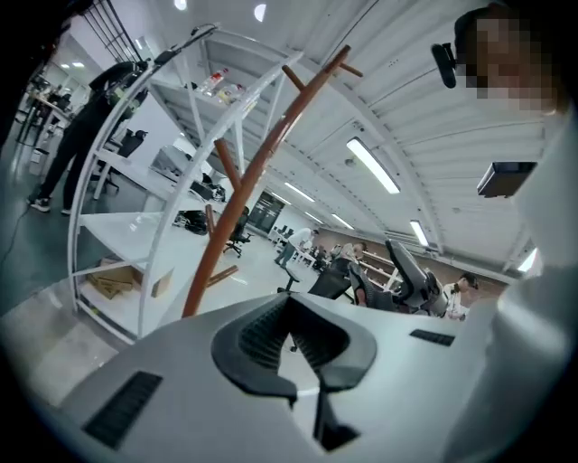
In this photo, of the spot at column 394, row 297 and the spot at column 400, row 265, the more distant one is the spot at column 394, row 297.
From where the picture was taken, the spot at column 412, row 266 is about 14.0 cm away.
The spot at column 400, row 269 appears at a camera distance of 14.6 cm.
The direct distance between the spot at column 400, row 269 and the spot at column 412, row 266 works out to 1.8 cm.
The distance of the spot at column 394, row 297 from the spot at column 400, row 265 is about 7.3 cm.
